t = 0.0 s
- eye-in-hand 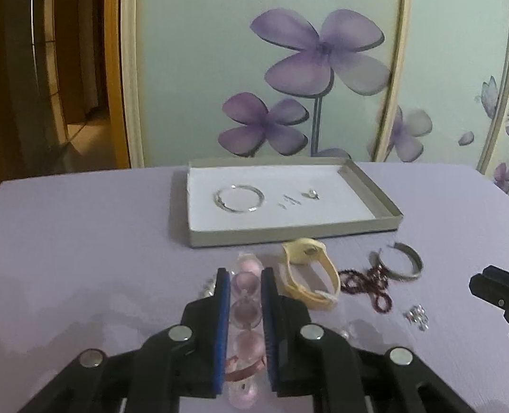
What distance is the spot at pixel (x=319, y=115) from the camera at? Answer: around 0.872m
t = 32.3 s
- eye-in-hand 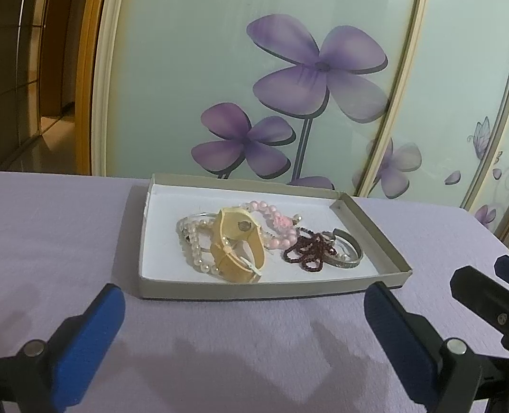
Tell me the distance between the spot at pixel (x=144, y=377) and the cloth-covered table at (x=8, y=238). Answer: around 0.215m
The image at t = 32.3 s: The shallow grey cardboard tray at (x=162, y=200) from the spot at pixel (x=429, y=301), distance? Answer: around 0.365m
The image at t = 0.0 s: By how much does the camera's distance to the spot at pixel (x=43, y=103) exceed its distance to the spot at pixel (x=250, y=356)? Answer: around 1.702m
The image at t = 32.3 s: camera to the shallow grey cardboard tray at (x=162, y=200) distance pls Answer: around 0.359m
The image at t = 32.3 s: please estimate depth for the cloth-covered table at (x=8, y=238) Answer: around 0.230m
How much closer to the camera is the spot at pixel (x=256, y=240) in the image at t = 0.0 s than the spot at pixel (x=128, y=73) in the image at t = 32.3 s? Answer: 0.245m
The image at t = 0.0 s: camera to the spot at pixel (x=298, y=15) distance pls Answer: around 0.679m
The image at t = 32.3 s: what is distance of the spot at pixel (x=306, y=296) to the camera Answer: around 0.273m
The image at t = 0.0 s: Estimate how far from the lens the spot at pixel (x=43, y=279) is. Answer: around 0.268m
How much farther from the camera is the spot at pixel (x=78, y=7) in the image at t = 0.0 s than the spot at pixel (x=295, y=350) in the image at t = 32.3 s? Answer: 2.066m
